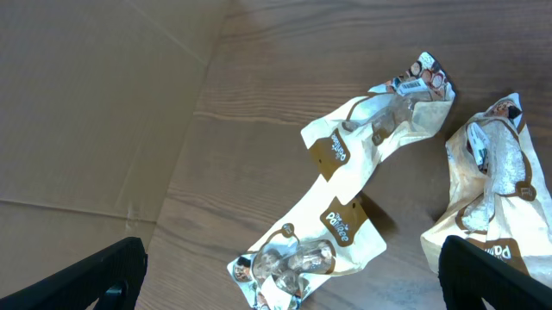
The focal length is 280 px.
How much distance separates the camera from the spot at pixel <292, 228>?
Roughly 44.5 centimeters.

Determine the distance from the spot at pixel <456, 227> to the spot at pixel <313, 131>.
Roughly 25.0 centimeters.

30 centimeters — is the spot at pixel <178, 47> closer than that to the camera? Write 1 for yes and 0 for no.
0

